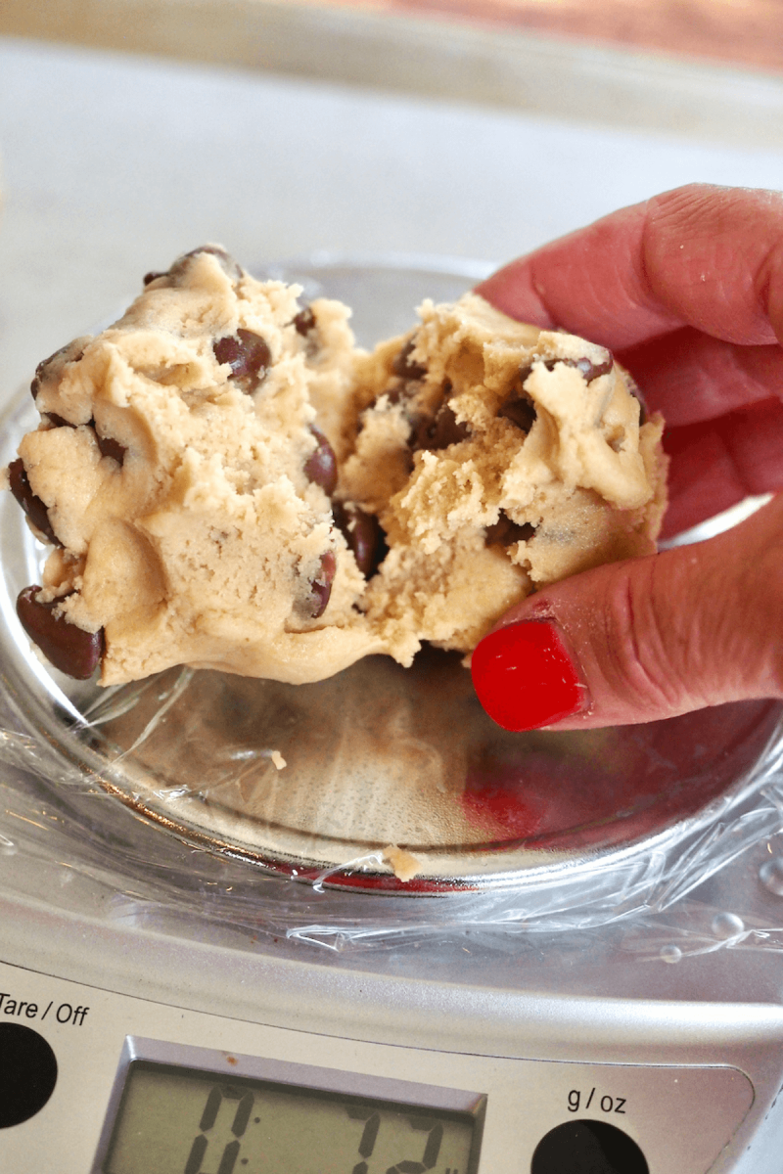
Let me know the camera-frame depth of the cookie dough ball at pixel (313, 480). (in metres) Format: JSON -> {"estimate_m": 0.187}
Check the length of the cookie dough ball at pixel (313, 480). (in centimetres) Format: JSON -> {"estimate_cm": 8.2}
